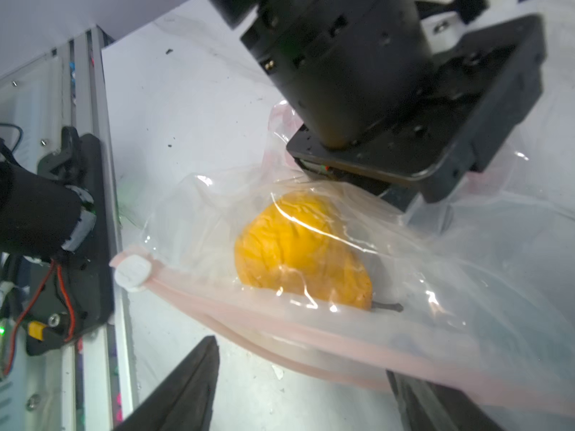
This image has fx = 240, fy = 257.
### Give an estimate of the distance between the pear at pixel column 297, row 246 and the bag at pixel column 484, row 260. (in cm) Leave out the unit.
13.1

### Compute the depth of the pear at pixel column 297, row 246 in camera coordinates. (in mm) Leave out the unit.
120

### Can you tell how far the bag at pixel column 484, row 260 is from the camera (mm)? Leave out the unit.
153

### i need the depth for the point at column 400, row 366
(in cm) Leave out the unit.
8.4

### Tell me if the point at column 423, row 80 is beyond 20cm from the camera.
No.

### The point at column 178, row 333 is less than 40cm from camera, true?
Yes.

